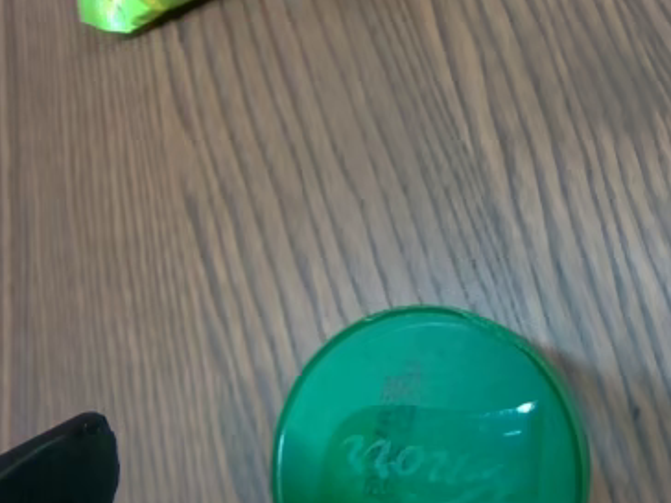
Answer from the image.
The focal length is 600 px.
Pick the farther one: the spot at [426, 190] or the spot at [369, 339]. The spot at [426, 190] is more distant.
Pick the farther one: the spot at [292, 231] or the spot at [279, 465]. The spot at [292, 231] is more distant.
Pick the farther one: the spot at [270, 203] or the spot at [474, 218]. The spot at [270, 203] is more distant.
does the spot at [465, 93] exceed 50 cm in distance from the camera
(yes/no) no
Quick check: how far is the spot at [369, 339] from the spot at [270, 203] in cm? Approximately 12.8 cm.
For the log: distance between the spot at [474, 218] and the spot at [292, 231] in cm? roughly 7.2 cm
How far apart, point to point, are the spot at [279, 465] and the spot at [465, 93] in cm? approx 15.6 cm
